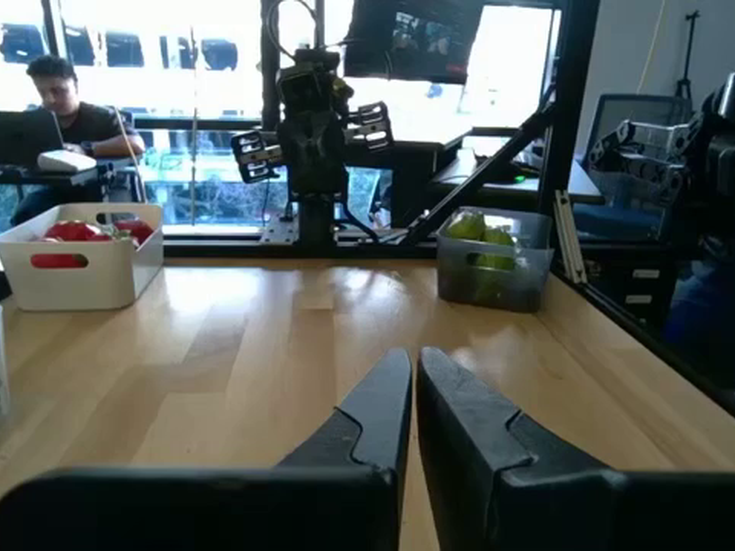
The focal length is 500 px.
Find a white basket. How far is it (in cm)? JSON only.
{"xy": [101, 285], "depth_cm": 55.6}
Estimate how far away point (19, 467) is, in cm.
32.9
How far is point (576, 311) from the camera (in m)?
0.622
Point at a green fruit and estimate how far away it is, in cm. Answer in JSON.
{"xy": [466, 228], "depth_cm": 65.8}
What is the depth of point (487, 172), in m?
0.762
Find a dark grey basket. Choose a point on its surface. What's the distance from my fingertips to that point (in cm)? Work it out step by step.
Where the fingertips would meet: at (416, 366), depth ≈ 11.0 cm
Dark grey basket: at (507, 290), depth ≈ 59.7 cm
Ahead = object depth − fingertip depth = 59.7 − 11.0 = 48.7 cm
Right of the fingertips ≈ 15.5 cm
Down from the fingertips ≈ -0.7 cm
Straight-line distance = √(ahead² + right² + down²) = √(48.7² + 15.5² + (-0.7)²) = 51.1 cm
